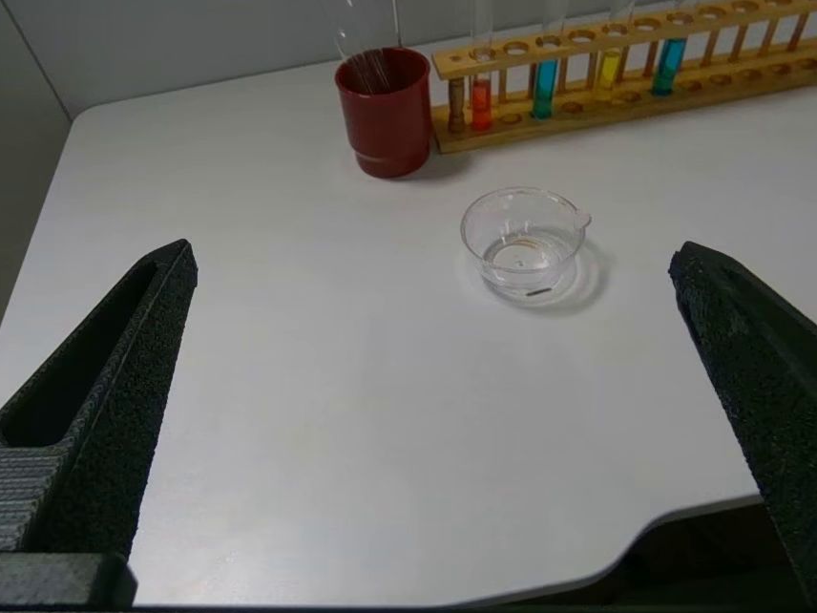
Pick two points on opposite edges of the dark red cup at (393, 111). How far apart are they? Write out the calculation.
Real span ≈ 7.1 cm
Opposite edges: (346, 123), (428, 103)
Span in pixels = √((428 - 346)² + (123 - 103)²) = 84 px
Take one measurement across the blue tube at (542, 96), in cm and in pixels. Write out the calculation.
Real span ≈ 5.1 cm
Opposite edges: (540, 118), (547, 61)
Span in pixels = √((547 - 540)² + (118 - 61)²) = 57 px
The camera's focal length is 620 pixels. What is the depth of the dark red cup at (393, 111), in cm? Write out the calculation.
Depth = focal length · real span / span in pixels = 620 · 7.1 / 84 = 52.4 cm
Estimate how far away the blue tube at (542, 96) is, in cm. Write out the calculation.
Depth = focal length · real span / span in pixels = 620 · 5.1 / 57 = 55.5 cm
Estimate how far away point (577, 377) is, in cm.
39.6
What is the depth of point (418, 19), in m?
0.702
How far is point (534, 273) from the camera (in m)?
0.424
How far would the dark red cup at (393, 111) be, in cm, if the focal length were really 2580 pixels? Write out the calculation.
Depth = focal length · real span / span in pixels = 2580 · 7.1 / 84 = 218.1 cm
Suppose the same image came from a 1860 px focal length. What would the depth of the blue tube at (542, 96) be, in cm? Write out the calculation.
Depth = focal length · real span / span in pixels = 1860 · 5.1 / 57 = 166.4 cm
